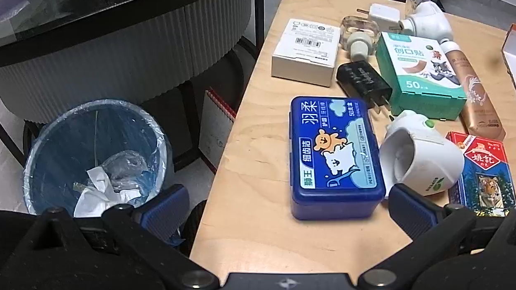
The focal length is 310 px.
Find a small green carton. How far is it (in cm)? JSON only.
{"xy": [425, 85], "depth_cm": 25.8}
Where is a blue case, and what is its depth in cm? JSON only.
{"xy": [335, 165], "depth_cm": 19.2}
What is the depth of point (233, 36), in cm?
56.8
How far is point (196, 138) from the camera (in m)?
0.634
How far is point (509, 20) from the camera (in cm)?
143.5
